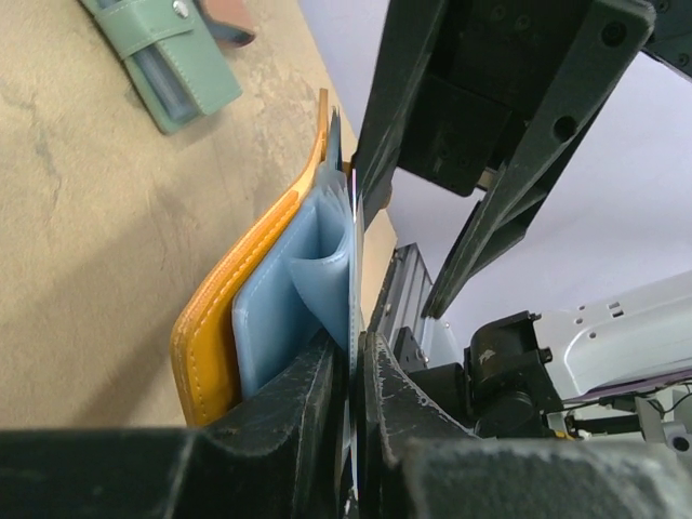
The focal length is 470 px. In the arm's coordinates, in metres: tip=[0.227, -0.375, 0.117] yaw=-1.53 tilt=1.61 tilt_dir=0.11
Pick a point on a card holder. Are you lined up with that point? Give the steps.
Card holder: at (155, 29)
Going straight down, the gripper lands at: (111, 415)
Offset right in the picture ≈ -0.087 m (measured in the arm's xy plane; from this camera angle, the point appears right of the landing spot)
Offset up in the picture ≈ 0.158 m
Picture right, in the arm's axes = (cos(yaw), sin(yaw)) = (cos(-1.53), sin(-1.53)) = (0.041, -0.999)
Picture up, in the arm's axes = (-sin(yaw), cos(yaw)) = (0.999, 0.041)
Move = offset right × picture right + offset up × picture up = -0.087 × (0.041, -0.999) + 0.158 × (0.999, 0.041) = (0.154, 0.093) m
New position = tip + move = (0.227, -0.375) + (0.154, 0.093) = (0.381, -0.282) m
Distance to move = √(0.154² + 0.093²) = 0.180 m
Lined up (within 0.02 m)? 0.180 ≥ 0.02, so no
